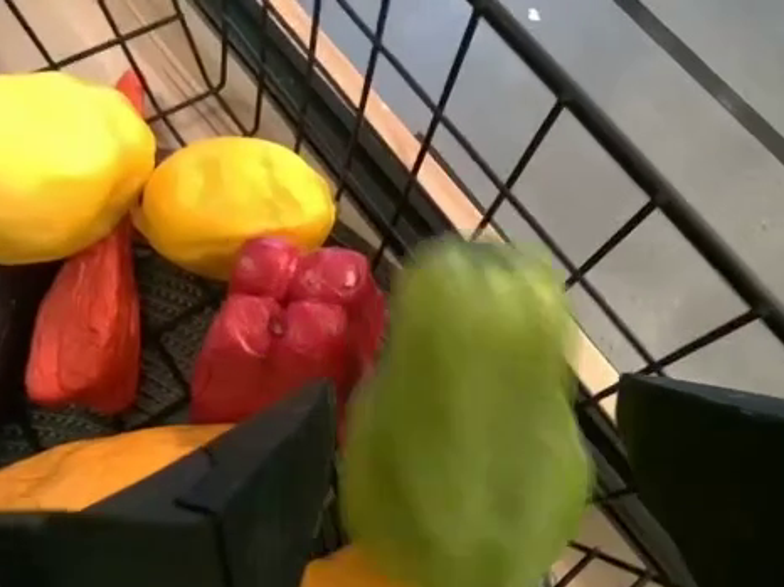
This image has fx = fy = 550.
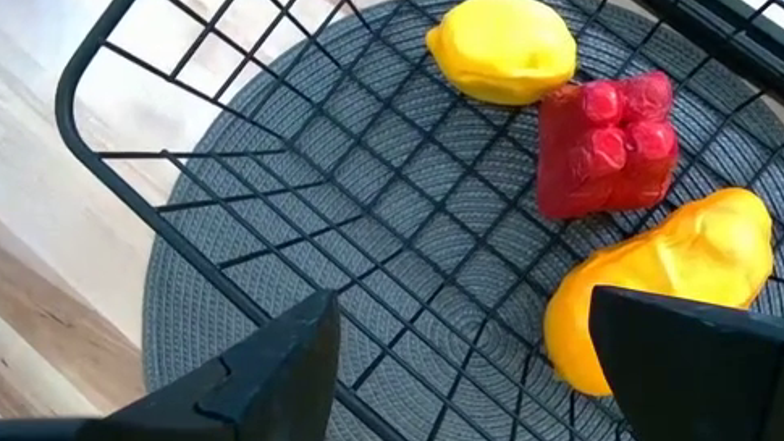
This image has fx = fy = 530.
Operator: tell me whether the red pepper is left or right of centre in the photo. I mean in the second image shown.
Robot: Right
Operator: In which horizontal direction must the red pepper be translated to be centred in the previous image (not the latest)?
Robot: Right
